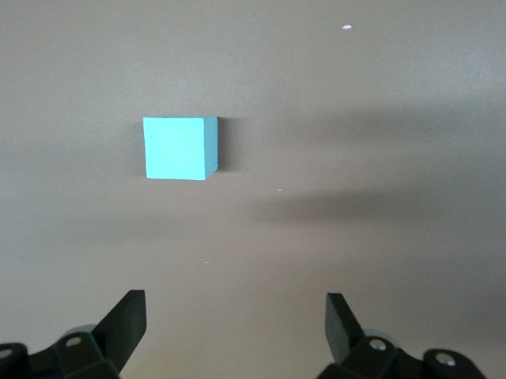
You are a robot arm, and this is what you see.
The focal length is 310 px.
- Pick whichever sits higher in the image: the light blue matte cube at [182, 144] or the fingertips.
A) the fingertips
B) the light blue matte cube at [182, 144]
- B)
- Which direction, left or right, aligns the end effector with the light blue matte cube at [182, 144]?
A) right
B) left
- B)
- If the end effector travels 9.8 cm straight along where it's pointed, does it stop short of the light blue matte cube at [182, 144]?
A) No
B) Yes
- B)
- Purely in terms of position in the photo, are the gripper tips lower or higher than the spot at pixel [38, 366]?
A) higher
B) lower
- A)
